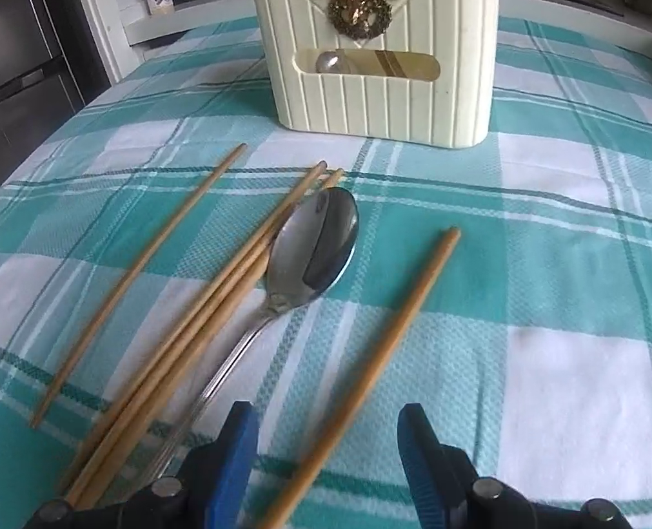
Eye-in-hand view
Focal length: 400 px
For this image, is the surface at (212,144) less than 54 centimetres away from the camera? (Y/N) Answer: Y
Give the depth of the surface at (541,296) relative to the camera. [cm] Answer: about 17 centimetres
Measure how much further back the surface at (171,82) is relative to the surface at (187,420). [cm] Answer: about 31 centimetres
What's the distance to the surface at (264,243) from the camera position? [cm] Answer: about 20 centimetres
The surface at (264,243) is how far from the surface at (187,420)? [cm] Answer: about 10 centimetres
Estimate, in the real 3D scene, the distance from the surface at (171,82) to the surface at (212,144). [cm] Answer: about 23 centimetres
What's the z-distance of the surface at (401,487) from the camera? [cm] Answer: about 12 centimetres
